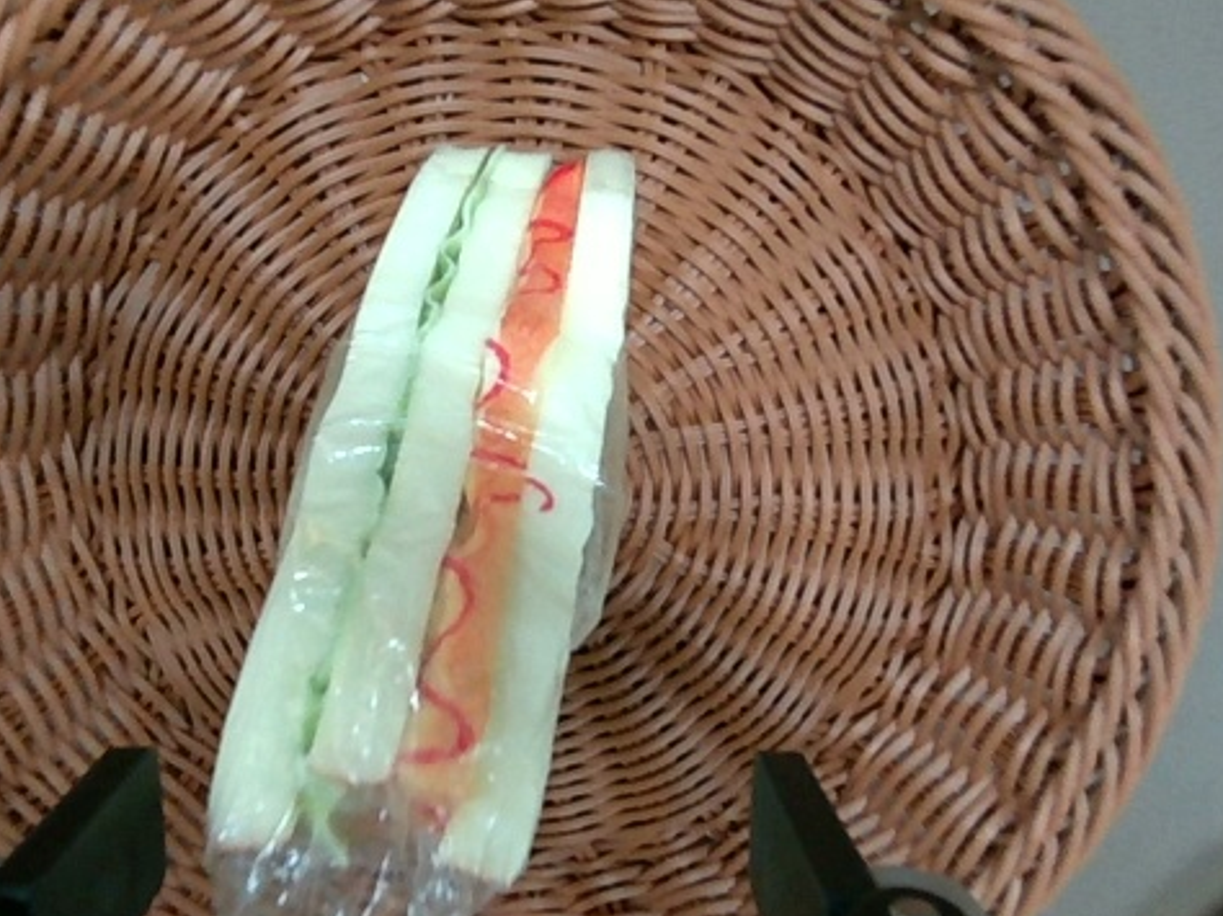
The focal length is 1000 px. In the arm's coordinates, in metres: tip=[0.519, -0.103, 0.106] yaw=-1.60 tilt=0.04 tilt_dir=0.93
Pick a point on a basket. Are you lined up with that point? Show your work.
Basket: at (945, 279)
Going straight down, the gripper lands at: (464, 767)
Gap right in the image ≈ 0.106 m
Gap up in the image ≈ 0.079 m
Image right, in the arm's axes = (cos(yaw), sin(yaw)) = (cos(-1.60), sin(-1.60)) = (-0.029, -1.000)
Image up, in the arm's axes = (-sin(yaw), cos(yaw)) = (1.000, -0.029)
Move = gap right · image right + gap up · image up = 0.106 · (-0.029, -1.000) + 0.079 · (1.000, -0.029) = (0.076, -0.108) m
New position = tip + move = (0.519, -0.103) + (0.076, -0.108) = (0.595, -0.211) m
Length of the move = √(0.076² + (-0.108)²) = 0.132 m
Lined up (within 0.02 m)? 0.132 ≥ 0.02, so no
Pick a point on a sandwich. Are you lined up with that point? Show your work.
Sandwich: at (450, 615)
Going straight down, the gripper lands at: (464, 767)
Gap right in the image ≈ -0.001 m
Gap up in the image ≈ 0.027 m
Image right, in the arm's axes = (cos(yaw), sin(yaw)) = (cos(-1.60), sin(-1.60)) = (-0.029, -1.000)
Image up, in the arm's axes = (-sin(yaw), cos(yaw)) = (1.000, -0.029)
Move = gap right · image right + gap up · image up = -0.001 · (-0.029, -1.000) + 0.027 · (1.000, -0.029) = (0.027, 0.000) m
New position = tip + move = (0.519, -0.103) + (0.027, 0.000) = (0.546, -0.103) m
Length of the move = √(0.027² + 0.000²) = 0.027 m
Lined up (within 0.02 m)? 0.027 ≥ 0.02, so no
